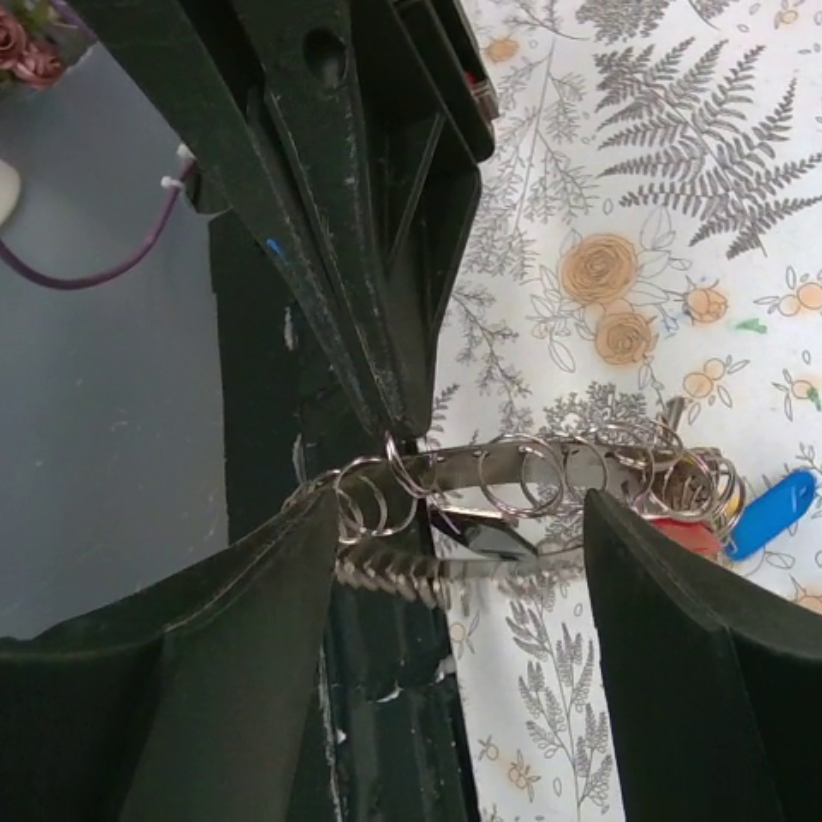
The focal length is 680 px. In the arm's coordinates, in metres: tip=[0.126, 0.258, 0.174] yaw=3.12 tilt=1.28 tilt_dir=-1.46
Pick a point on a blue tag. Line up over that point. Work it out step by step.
Blue tag: at (781, 506)
Going straight down, the gripper lands at: (616, 591)
Gap right in the image ≈ 0.069 m
Gap up in the image ≈ 0.028 m
Image right, in the arm's axes = (cos(yaw), sin(yaw)) = (cos(3.12), sin(3.12)) = (-1.000, 0.022)
Image up, in the arm's axes = (-sin(yaw), cos(yaw)) = (-0.022, -1.000)
Move = gap right × image right + gap up × image up = 0.069 × (-1.000, 0.022) + 0.028 × (-0.022, -1.000) = (-0.070, -0.026) m
New position = tip + move = (0.126, 0.258) + (-0.070, -0.026) = (0.056, 0.232) m
Distance to move = √((-0.070)² + (-0.026)²) = 0.075 m
Already lined up (within 0.02 m)? 0.075 ≥ 0.02, so no
